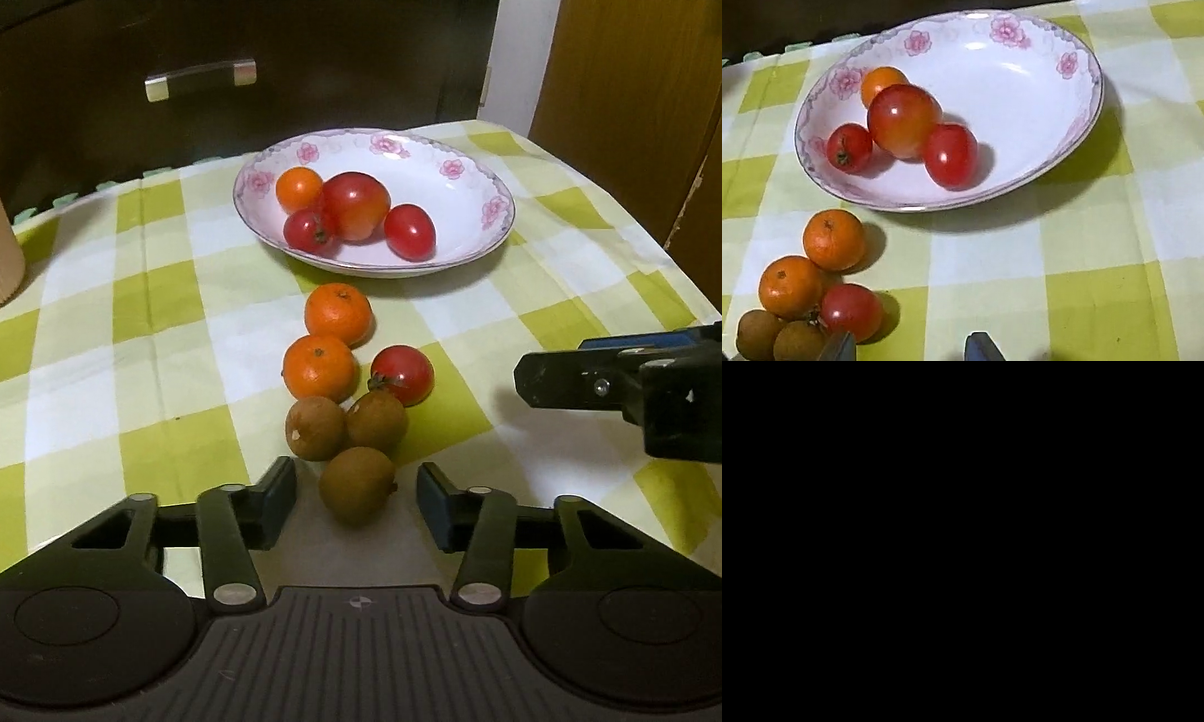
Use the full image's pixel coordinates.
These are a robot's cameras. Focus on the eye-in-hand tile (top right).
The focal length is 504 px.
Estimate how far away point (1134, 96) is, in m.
0.285
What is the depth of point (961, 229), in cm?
26.2
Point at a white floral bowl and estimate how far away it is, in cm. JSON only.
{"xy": [1046, 76], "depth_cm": 30.1}
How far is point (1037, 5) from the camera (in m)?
0.371
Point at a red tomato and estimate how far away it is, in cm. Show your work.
Location: (850, 311)
Opposite edges: (820, 301), (882, 322)
Span in pixels = sqrt((882 - 820)^2 + (322 - 301)^2) = 65 px
Actual span ≈ 3.1 cm
Distance from the camera = focal length * actual span / span in pixels = 504 * 3.1 / 65 = 24.0 cm
